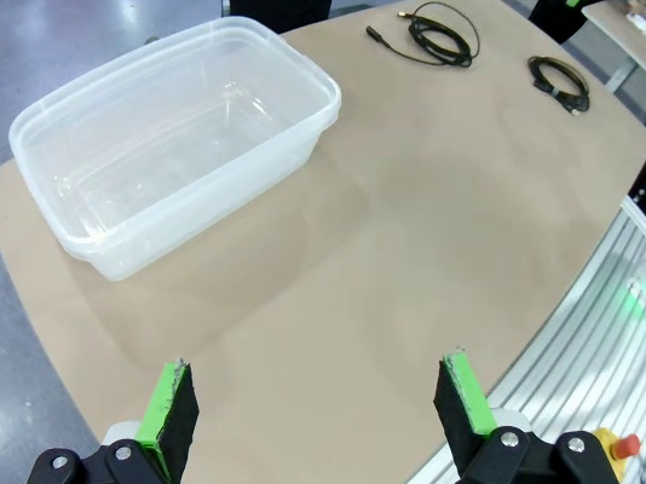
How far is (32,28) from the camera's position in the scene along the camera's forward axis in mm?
1883

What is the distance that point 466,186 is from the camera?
0.59 meters

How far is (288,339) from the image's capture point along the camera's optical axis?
1.446ft

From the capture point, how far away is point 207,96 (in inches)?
22.04

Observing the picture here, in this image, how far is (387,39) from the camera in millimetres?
738

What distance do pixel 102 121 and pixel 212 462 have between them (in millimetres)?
398

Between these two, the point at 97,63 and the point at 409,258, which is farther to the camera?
the point at 97,63

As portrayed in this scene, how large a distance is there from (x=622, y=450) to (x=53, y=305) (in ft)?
2.60

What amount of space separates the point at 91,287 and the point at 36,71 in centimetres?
197.0

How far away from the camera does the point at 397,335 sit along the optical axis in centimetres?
46.7

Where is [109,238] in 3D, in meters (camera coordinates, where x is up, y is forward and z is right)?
(0.004, 0.331, -0.175)

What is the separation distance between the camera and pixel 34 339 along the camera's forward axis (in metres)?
1.19

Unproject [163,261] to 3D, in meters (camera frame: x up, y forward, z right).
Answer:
(-0.021, 0.453, -0.172)

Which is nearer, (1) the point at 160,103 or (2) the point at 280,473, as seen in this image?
(2) the point at 280,473

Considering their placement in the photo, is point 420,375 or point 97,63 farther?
point 97,63

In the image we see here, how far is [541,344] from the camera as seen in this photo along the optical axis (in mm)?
667

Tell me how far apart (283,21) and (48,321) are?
73.5 cm
